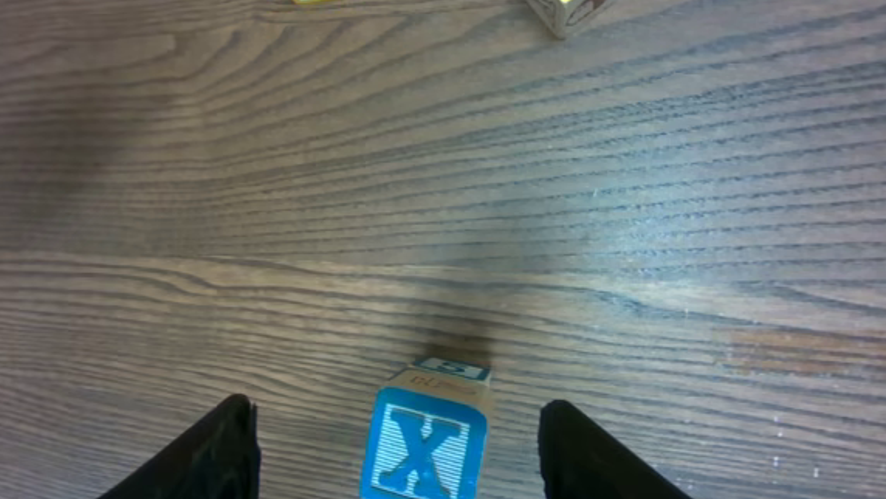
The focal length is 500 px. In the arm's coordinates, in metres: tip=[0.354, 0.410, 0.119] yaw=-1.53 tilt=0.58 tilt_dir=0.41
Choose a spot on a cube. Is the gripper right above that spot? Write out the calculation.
Cube: pixel (434, 403)
Spot straight below the gripper: (441, 390)
Error right in the image ≈ -0.001 m
Error up in the image ≈ -0.003 m
Image right, in the arm's axes = (cos(yaw), sin(yaw)) = (cos(-1.53), sin(-1.53)) = (0.041, -0.999)
Image up, in the arm's axes = (-sin(yaw), cos(yaw)) = (0.999, 0.041)
Move = error right × image right + error up × image up = -0.001 × (0.041, -0.999) + (-0.003) × (0.999, 0.041) = (-0.003, 0.001) m
Target = tip + move = (0.354, 0.410) + (-0.003, 0.001) = (0.351, 0.411) m
Distance to move = √((-0.003)² + 0.001²) = 0.003 m
Lined up (within 0.02 m)? 0.003 < 0.02, so yes
